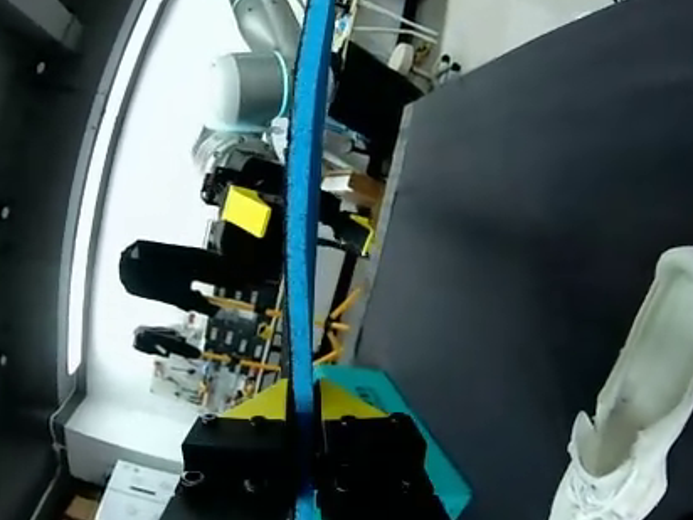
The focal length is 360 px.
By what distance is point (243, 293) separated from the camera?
9.074 feet

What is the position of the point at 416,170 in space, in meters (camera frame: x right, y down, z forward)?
(0.172, -0.213, 0.832)

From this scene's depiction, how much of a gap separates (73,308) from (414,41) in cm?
402.2

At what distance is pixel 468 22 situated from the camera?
208.9cm

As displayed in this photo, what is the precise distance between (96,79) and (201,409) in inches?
131.66

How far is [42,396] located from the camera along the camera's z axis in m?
2.419

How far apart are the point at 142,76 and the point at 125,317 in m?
2.346

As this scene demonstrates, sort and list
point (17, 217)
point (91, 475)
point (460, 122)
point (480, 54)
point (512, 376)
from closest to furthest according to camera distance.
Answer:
point (512, 376) → point (460, 122) → point (480, 54) → point (17, 217) → point (91, 475)

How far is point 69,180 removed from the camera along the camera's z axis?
2275 millimetres

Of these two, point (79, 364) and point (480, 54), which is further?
point (79, 364)

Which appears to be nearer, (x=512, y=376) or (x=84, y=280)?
(x=512, y=376)

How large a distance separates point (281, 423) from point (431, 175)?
737 millimetres

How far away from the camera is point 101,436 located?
2.550 meters

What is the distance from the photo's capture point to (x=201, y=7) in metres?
2.584

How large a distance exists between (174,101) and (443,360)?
10.439ft

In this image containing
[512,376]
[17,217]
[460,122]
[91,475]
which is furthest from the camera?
[91,475]

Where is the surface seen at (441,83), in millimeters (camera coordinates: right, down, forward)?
(724, -1268, 2304)

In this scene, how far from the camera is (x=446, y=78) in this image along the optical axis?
226.5cm

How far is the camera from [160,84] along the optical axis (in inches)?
104.66

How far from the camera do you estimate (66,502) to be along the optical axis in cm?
218.2

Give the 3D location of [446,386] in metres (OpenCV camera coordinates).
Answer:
(0.167, 0.206, 0.543)

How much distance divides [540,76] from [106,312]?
12.146 feet

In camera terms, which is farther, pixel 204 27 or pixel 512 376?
pixel 204 27
